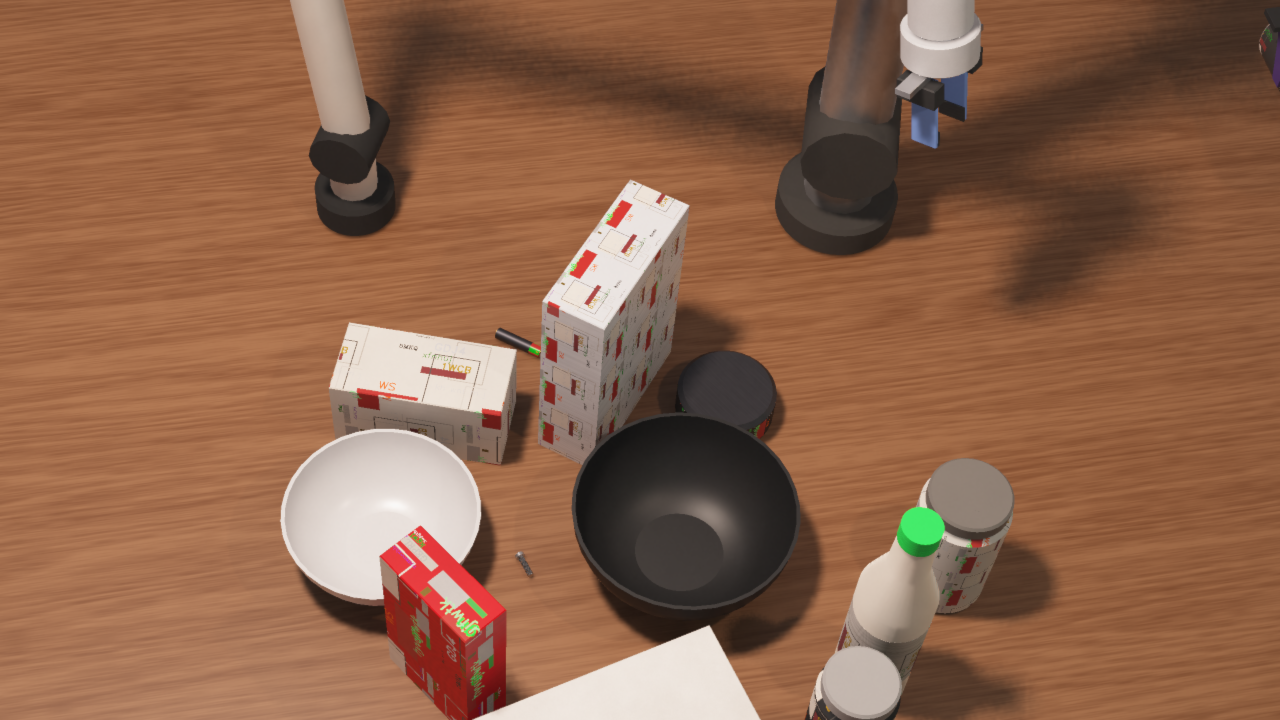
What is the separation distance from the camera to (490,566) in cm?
147.3

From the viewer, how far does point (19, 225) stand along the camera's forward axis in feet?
5.407

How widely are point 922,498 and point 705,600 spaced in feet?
0.637

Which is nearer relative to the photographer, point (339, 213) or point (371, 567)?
point (371, 567)

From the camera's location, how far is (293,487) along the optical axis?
144.4 centimetres

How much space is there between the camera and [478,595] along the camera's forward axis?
1276 millimetres

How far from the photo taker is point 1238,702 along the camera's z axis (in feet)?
4.737

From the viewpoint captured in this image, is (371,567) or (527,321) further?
(527,321)

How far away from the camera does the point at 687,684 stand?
1.347 m

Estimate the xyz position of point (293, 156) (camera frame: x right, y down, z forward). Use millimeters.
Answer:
(-327, -192, 1717)

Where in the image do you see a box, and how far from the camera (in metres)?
(444, 628), 1.271 metres

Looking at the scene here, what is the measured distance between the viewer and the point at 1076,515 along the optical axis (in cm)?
153.7

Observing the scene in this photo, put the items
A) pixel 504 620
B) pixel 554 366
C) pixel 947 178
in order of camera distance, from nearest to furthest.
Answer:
pixel 504 620 < pixel 554 366 < pixel 947 178

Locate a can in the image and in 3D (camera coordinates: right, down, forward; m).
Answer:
(728,390), at (0.075, 0.026, 1.547)

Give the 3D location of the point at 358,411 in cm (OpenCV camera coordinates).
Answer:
(-23.1, 4.2, 149.6)

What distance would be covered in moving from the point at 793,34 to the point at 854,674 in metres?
0.793

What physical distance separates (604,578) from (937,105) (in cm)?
43.8

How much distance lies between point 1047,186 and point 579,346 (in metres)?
0.583

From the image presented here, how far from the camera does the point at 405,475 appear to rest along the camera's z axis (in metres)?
1.496
